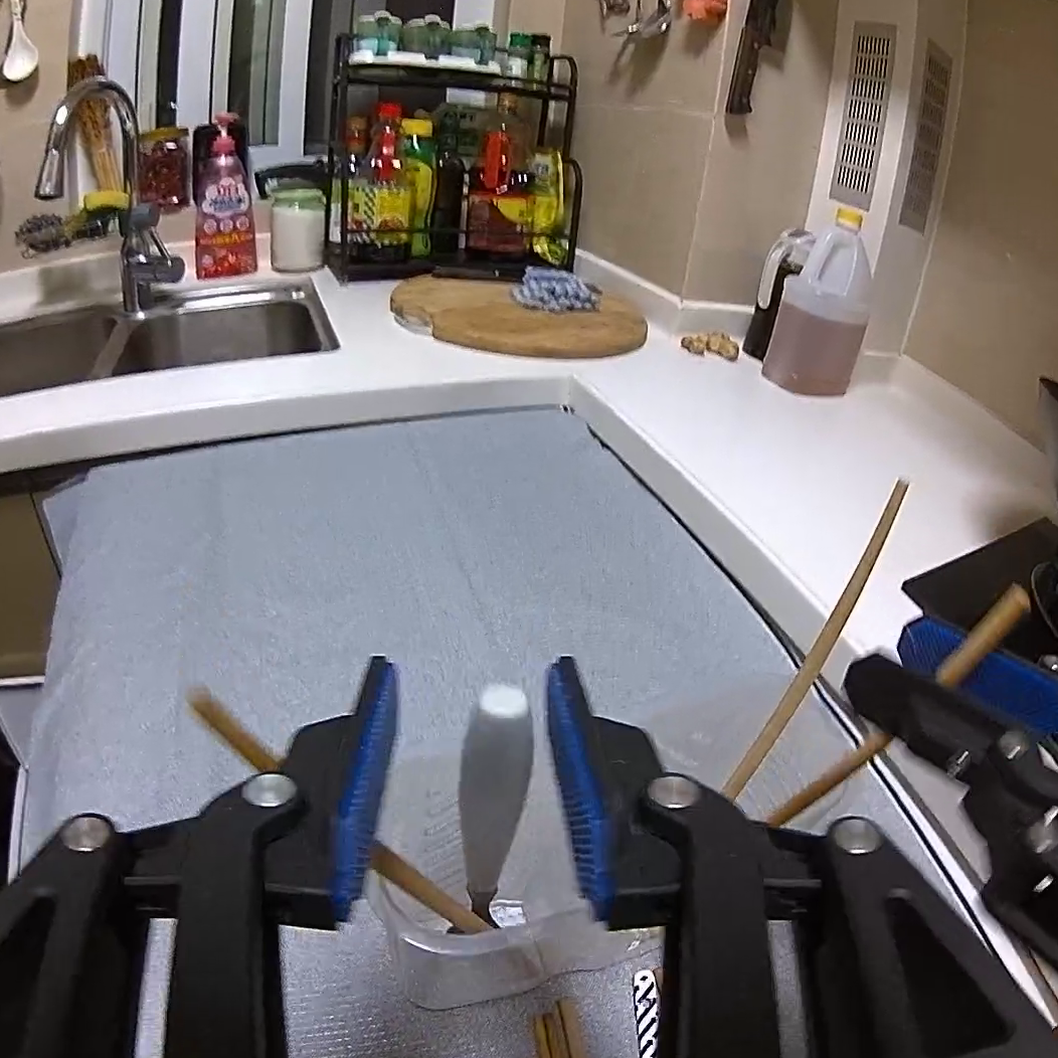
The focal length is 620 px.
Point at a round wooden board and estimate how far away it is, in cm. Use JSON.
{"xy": [475, 316], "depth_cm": 74.7}
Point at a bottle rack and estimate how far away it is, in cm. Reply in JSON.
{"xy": [402, 79], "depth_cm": 79.8}
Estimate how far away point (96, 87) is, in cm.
54.2
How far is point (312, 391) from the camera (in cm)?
57.6
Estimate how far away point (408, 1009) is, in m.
0.208
